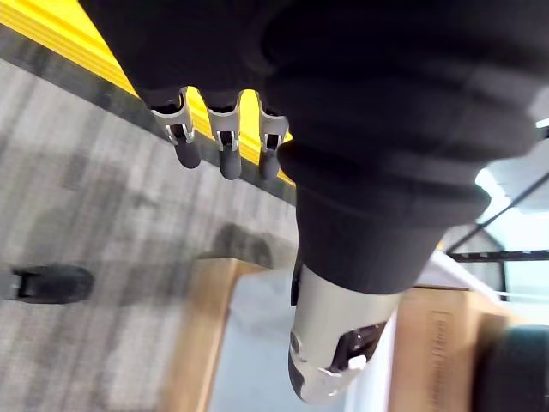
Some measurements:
### Give me the range from the camera to the surface at (184, 310). Measure in inches. Round it.
about 23 inches

### Give me the range from the camera to the surface at (268, 119). Measure in inches. Round it.
about 6 inches

### Give me the range from the camera to the surface at (202, 72). Measure in inches. Round it.
about 3 inches

